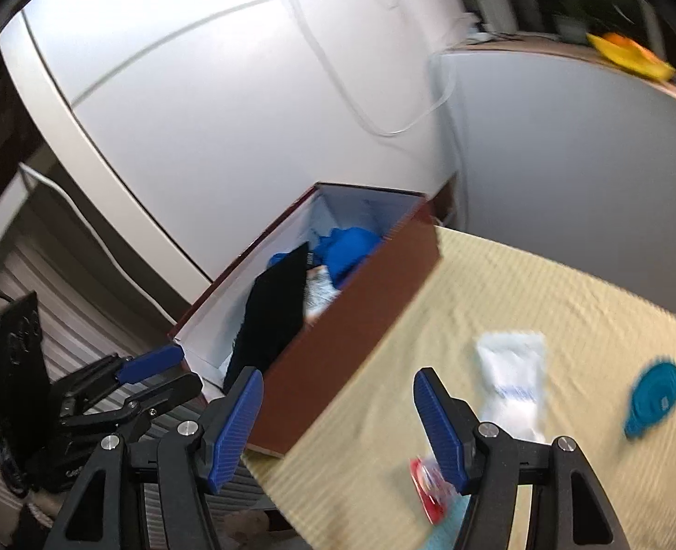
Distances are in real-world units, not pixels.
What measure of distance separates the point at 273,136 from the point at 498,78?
471 mm

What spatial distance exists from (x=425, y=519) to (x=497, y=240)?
767mm

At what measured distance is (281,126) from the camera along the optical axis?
34.7 centimetres

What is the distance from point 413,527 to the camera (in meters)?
0.17

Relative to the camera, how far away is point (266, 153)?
34.9cm

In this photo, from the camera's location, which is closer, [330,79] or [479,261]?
[479,261]

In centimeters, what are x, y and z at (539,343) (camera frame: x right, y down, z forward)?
(19.8, 6.2, 22.4)

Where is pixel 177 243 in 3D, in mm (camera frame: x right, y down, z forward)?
(-194, -41, 309)

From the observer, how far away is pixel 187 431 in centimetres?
6.6

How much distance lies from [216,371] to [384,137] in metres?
0.48

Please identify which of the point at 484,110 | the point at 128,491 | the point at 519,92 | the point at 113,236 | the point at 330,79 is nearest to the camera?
the point at 128,491

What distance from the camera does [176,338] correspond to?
1.058 ft

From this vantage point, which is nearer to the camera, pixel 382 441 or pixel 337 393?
pixel 382 441

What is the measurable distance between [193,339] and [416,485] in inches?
12.45

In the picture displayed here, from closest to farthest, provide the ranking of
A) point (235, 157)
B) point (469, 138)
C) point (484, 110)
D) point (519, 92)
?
point (235, 157)
point (519, 92)
point (484, 110)
point (469, 138)

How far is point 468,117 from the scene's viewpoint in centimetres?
54.3

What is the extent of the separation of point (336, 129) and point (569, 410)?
46.5 cm

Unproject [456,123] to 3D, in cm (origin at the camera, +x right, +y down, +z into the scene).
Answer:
(28.2, -36.8, 57.7)

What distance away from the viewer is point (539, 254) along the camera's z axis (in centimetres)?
64.9

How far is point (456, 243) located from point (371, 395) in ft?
0.74

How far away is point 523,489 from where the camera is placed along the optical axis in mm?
147

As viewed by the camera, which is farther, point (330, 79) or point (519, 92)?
point (519, 92)

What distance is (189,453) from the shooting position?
5.9 centimetres
